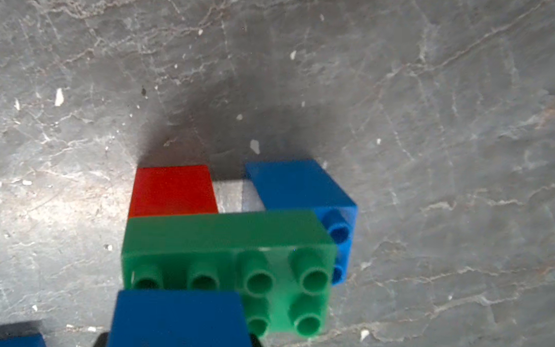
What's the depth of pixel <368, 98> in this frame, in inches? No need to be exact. 6 in
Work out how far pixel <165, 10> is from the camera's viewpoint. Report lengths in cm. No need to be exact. 12 cm
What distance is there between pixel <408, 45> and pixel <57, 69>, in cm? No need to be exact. 14 cm
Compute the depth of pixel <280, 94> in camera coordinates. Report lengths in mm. 147 mm
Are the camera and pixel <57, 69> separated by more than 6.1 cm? Yes
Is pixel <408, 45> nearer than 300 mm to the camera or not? Yes
